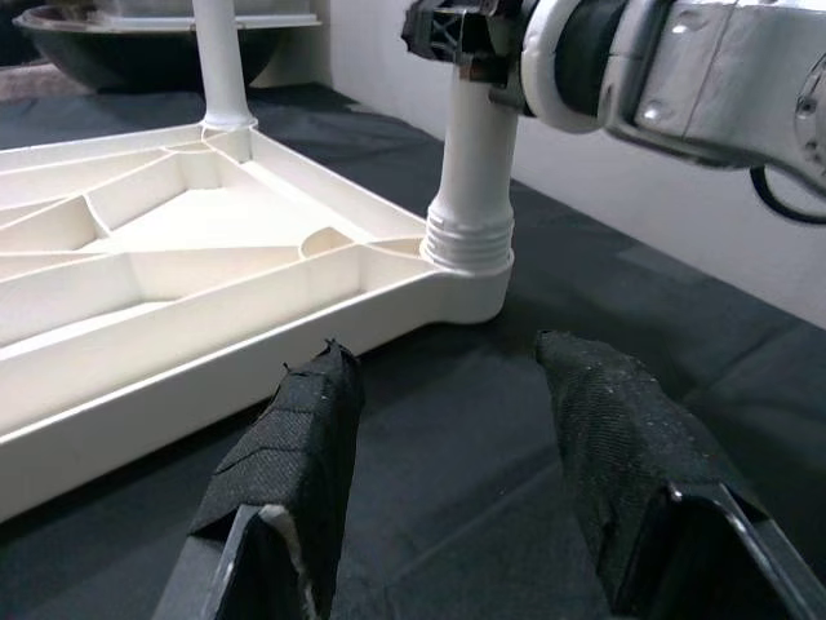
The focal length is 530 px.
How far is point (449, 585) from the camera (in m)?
0.18
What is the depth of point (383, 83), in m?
0.71
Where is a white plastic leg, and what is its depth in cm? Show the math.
Location: (469, 213)
Edges: (465, 272), (489, 98)
Size in pixels = sqrt((489 - 465)**2 + (272 - 98)**2) = 176 px
Actual size ~ 9.2 cm
Distance = focal length * actual size / size in pixels = 530 * 9.2 / 176 = 27.7 cm
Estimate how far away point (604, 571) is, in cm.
7.4
